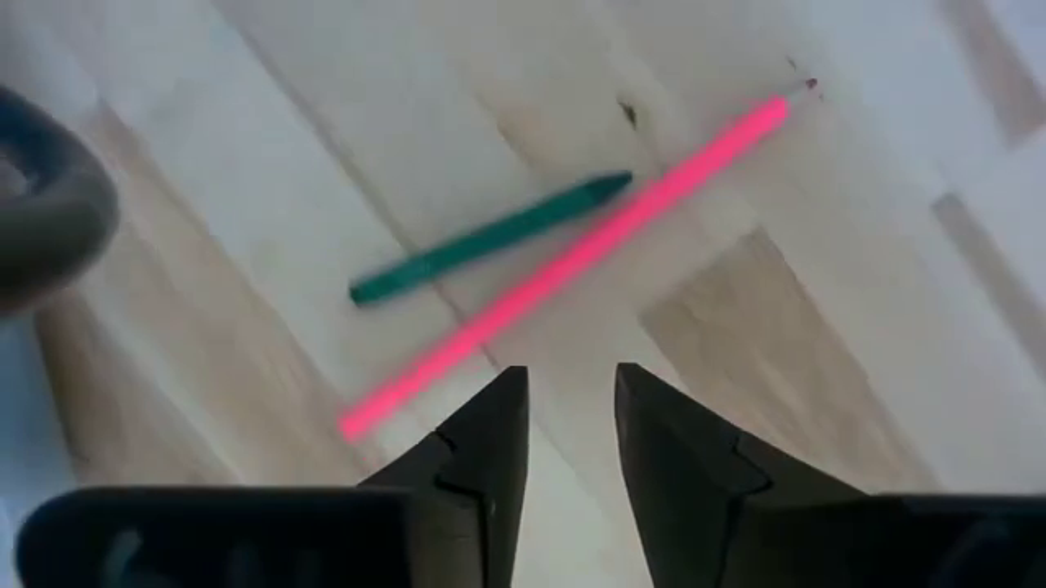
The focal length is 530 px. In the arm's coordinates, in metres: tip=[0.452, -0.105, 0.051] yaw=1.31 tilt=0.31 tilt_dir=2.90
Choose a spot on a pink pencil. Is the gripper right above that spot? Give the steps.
Pink pencil: pixel (571, 260)
Spot straight below the gripper: (561, 354)
Error right in the image ≈ 0.003 m
Error up in the image ≈ 0.029 m
Image right, in the arm's axes = (cos(yaw), sin(yaw)) = (cos(1.31), sin(1.31)) = (0.258, 0.966)
Image up, in the arm's axes = (-sin(yaw), cos(yaw)) = (-0.966, 0.258)
Move = error right * image right + error up * image up = 0.003 * (0.258, 0.966) + 0.029 * (-0.966, 0.258) = (-0.027, 0.010) m
Target = tip + move = (0.452, -0.105) + (-0.027, 0.010) = (0.425, -0.095) m
Distance to move = sqrt((-0.027)^2 + 0.010^2) = 0.029 m
Lined up (within 0.02 m)? 0.029 >= 0.02, so no
